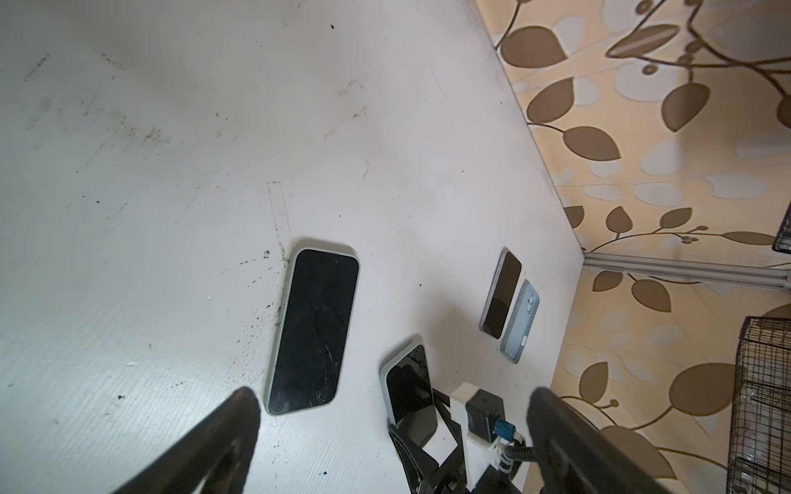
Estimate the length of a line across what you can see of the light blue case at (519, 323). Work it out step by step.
Real size ≈ 15.6 cm
Endpoints: (507, 359), (532, 286)
Apparent size = sqrt((532 - 507)^2 + (359 - 286)^2) = 77 px
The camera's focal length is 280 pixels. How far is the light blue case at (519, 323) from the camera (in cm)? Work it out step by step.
Distance = focal length * real size / apparent size = 280 * 15.6 / 77 = 56.7 cm
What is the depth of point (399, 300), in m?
0.355
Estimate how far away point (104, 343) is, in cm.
18.5
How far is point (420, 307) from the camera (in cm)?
38.3
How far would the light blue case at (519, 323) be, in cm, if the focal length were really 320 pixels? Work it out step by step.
Distance = focal length * real size / apparent size = 320 * 15.6 / 77 = 64.8 cm
